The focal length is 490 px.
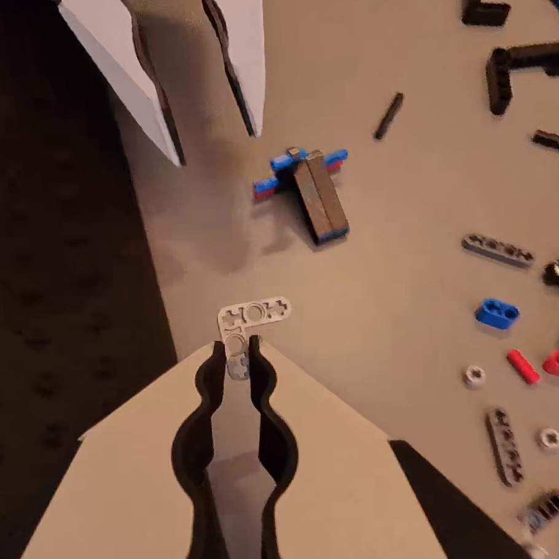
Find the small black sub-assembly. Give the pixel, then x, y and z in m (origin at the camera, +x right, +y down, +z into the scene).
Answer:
[313, 194], at (0.013, -0.035, 0.241)

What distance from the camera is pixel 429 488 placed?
0.266ft

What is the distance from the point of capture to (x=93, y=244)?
21.6cm

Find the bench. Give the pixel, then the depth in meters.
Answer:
[380,251], 0.242 meters

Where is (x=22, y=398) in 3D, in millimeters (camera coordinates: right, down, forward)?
(-99, 45, 176)

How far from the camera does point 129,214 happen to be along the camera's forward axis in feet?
0.774

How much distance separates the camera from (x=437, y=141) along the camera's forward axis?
11.05 inches

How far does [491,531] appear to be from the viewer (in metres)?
0.073

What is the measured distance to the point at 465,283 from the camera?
0.234 meters

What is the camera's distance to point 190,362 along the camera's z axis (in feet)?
0.381

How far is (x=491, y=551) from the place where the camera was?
0.069 metres

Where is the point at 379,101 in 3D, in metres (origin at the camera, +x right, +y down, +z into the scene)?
(0.049, -0.088, 0.296)
